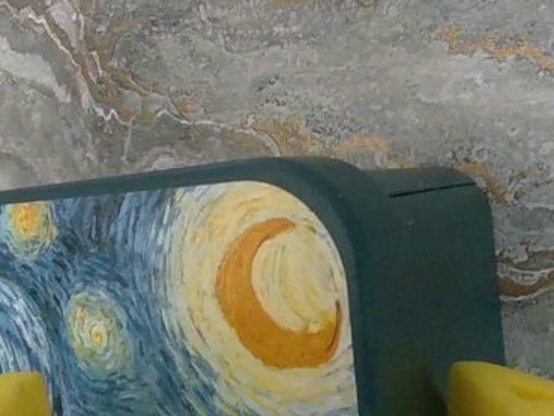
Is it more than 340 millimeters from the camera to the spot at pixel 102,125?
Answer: No
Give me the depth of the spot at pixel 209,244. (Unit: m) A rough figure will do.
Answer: Its depth is about 0.08 meters.
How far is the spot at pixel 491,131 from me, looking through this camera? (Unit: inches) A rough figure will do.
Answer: Looks like 5 inches.
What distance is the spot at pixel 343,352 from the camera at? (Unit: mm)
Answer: The spot at pixel 343,352 sits about 76 millimeters away.
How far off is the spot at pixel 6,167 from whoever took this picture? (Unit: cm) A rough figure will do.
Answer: About 23 centimeters.
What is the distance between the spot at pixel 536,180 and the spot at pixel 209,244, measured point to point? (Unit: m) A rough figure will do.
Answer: About 0.08 meters.
